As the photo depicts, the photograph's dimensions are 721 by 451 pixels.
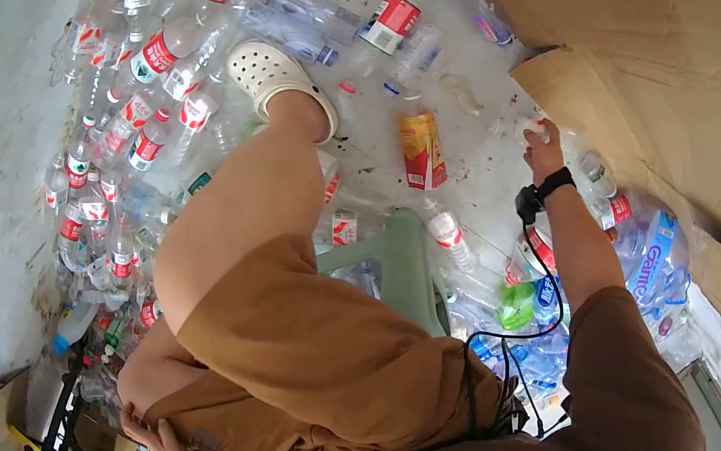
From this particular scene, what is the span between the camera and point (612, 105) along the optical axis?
422 millimetres

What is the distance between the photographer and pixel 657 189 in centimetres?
49.6

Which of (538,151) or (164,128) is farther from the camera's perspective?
(164,128)

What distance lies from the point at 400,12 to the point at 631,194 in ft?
2.354

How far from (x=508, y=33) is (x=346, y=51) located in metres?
0.281

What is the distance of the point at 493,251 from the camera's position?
75.0 cm

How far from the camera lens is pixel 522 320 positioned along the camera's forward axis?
827mm

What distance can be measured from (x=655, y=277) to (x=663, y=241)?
95 mm

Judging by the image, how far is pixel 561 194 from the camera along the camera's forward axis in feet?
1.312

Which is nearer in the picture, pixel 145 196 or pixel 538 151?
pixel 538 151

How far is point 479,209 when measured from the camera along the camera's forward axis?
2.233ft

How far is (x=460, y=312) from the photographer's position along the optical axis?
0.840 meters

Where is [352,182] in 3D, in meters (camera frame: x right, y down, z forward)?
(-0.017, -0.085, 0.637)

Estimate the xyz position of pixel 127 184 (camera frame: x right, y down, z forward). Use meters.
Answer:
(-0.550, -0.072, 0.608)

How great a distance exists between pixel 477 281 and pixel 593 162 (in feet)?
1.349

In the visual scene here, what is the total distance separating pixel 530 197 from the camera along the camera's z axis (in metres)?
0.439

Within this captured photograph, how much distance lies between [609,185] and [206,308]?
31.94 inches

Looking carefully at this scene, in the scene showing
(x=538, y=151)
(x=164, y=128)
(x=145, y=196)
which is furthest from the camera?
(x=145, y=196)

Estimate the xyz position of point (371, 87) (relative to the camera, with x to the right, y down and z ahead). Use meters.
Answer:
(0.017, -0.237, 0.524)

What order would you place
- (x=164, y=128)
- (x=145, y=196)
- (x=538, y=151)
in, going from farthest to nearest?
(x=145, y=196), (x=164, y=128), (x=538, y=151)

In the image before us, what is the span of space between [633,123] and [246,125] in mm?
717

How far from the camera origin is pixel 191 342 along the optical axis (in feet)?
0.642
